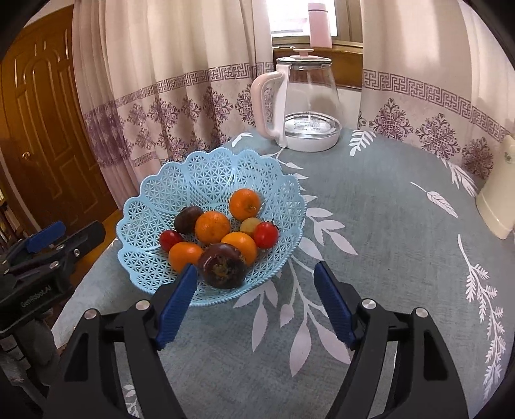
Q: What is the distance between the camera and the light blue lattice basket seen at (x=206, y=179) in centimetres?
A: Around 28 cm.
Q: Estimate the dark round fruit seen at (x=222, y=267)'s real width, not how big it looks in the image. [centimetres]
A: Probably around 4 cm.
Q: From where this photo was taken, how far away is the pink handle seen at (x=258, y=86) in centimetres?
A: 29 cm.
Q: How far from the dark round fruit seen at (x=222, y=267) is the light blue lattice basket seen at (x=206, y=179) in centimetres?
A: Best guess: 16 cm.
